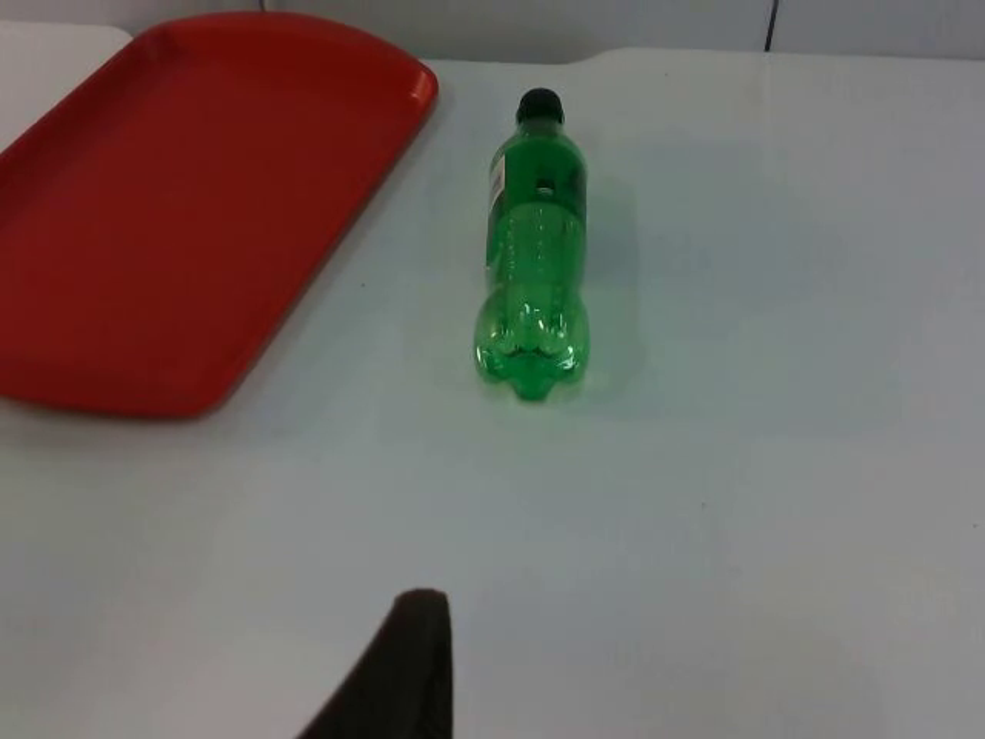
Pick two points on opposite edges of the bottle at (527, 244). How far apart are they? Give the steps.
Real size ≈ 5.6 cm
Edge pixels: (487, 244), (584, 244)
Size in pixels = 584 - 487 = 97 px
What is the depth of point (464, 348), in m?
0.533
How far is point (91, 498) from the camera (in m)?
0.477
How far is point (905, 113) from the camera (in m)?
0.660
